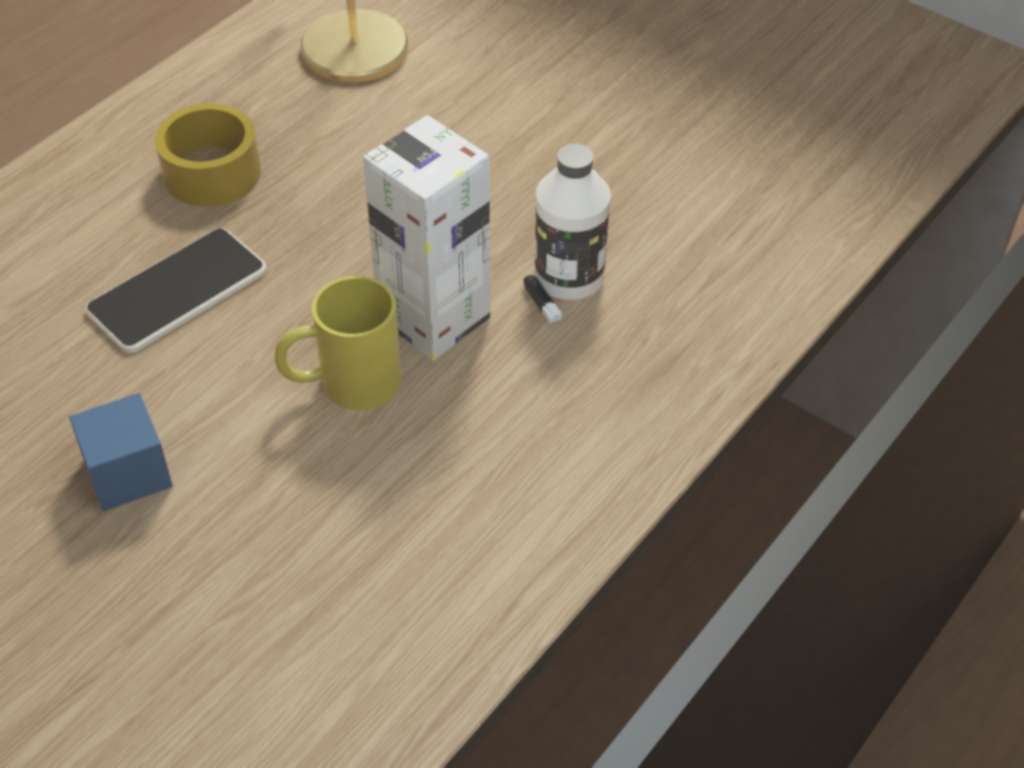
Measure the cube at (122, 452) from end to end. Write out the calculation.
Real size: about 7.9 cm
Opposite edges: (105, 404), (138, 498)
Size in the image = sqrt((138 - 105)^2 + (498 - 404)^2) = 100 px
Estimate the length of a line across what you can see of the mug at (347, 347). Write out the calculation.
Real size: about 10.5 cm
Opposite edges: (325, 391), (381, 282)
Size in the image = sqrt((381 - 325)^2 + (391 - 282)^2) = 123 px
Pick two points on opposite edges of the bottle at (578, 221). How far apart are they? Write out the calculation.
Real size: about 6.3 cm
Opposite edges: (535, 220), (608, 223)
Size in the image = sqrt((608 - 535)^2 + (223 - 220)^2) = 73 px
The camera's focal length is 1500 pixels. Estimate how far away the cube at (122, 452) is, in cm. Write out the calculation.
Distance from the camera = focal length * real size / size in the image = 1500 * 7.9 / 100 = 118.5 cm
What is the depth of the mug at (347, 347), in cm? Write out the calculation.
Distance from the camera = focal length * real size / size in the image = 1500 * 10.5 / 123 = 128.0 cm
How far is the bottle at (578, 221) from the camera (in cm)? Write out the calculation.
Distance from the camera = focal length * real size / size in the image = 1500 * 6.3 / 73 = 129.5 cm
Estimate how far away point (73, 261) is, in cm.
137.4
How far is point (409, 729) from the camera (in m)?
1.073
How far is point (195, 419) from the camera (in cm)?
125.5
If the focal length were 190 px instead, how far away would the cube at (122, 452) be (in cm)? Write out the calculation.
Distance from the camera = focal length * real size / size in the image = 190 * 7.9 / 100 = 15.0 cm
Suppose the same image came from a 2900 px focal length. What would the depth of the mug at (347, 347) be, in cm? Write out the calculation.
Distance from the camera = focal length * real size / size in the image = 2900 * 10.5 / 123 = 247.6 cm
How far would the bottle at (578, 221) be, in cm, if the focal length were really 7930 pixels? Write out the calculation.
Distance from the camera = focal length * real size / size in the image = 7930 * 6.3 / 73 = 684.4 cm
